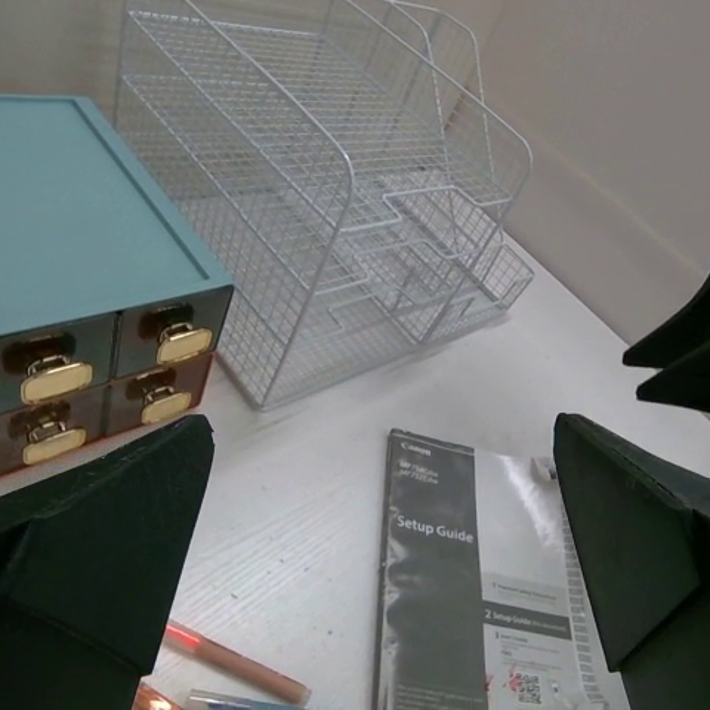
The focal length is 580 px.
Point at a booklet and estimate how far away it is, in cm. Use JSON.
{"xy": [482, 624], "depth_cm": 45.9}
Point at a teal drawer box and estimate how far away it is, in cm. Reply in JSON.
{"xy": [68, 280], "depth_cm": 34.2}
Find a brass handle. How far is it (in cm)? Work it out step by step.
Location: (56, 376)
Opposite edges: (48, 357), (60, 394)
Span in pixels = √((60 - 48)² + (394 - 357)²) = 39 px
Physical span ≈ 2.2 cm
Distance from the camera = focal length × physical span / span in pixels = 580 × 2.2 / 39 = 32.7 cm
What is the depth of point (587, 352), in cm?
80.2
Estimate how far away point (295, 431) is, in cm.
51.6
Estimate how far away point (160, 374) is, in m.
0.41
